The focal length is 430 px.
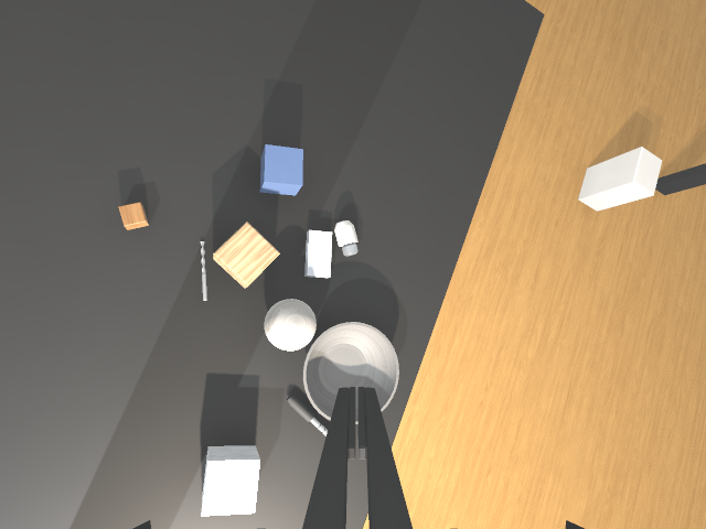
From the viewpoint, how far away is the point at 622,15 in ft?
5.896

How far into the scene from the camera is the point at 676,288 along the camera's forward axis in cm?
170.7

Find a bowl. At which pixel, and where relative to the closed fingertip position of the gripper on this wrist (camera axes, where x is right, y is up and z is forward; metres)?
(350,365), offset (-0.005, -0.072, 0.351)

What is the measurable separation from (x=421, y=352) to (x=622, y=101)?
68.13 inches

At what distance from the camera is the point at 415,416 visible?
1.300 meters

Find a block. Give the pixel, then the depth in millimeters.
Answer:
(318,254), 508 millimeters

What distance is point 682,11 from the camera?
75.67 inches

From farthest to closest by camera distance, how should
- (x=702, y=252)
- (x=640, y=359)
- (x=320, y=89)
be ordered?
(x=702, y=252) > (x=640, y=359) > (x=320, y=89)

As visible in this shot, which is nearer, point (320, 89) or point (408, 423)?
point (320, 89)

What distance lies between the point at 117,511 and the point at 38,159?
36.5 centimetres

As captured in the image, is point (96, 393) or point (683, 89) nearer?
point (96, 393)

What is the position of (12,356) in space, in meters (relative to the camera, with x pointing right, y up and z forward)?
(-0.328, -0.089, 0.415)

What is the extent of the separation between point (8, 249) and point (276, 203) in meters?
0.270

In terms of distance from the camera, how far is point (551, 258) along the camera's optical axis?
153.0 centimetres

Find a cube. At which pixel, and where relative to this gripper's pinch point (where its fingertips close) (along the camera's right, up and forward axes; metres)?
[245, 255], offset (-0.113, 0.058, 0.285)

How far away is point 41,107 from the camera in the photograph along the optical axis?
1.471 feet

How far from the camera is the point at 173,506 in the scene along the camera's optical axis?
0.443 metres

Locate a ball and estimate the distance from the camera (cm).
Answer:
(290, 324), 44.6 cm

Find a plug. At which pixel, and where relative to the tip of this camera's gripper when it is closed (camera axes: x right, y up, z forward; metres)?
[306,413], offset (-0.054, -0.120, 0.322)

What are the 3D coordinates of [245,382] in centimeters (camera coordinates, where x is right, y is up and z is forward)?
(-11.9, -13.2, 47.9)

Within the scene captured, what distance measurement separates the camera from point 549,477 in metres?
1.421

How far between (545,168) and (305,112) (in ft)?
4.243
